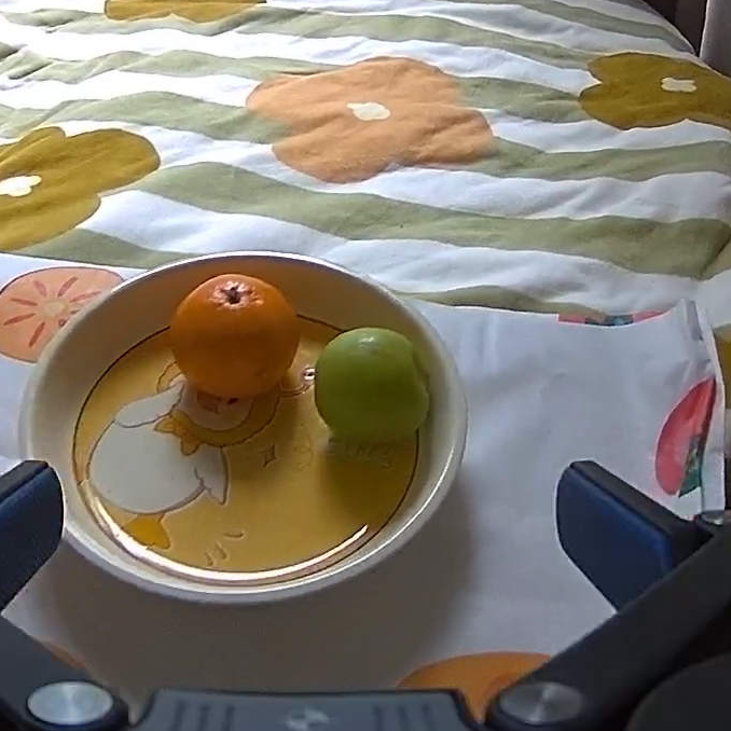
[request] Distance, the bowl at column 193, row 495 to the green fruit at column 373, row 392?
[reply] My estimate is 0.093 m.
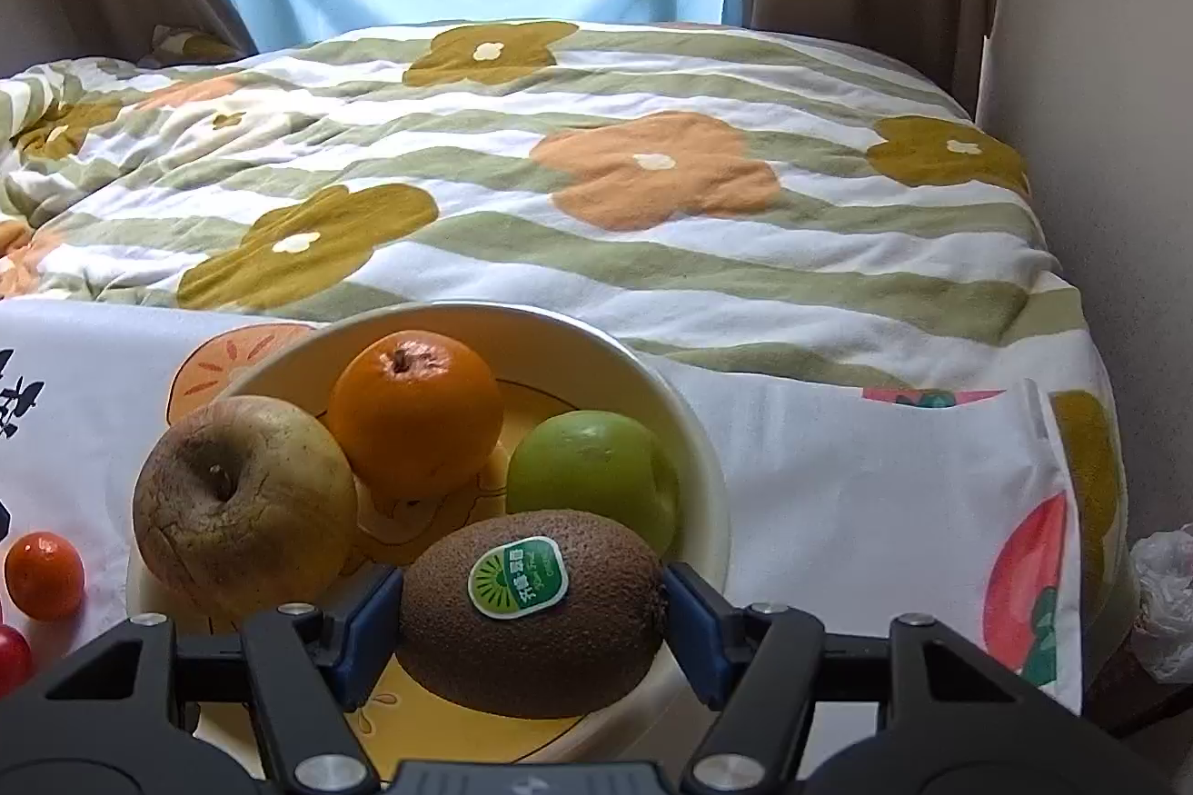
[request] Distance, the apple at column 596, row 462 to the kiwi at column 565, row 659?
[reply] My estimate is 0.078 m.
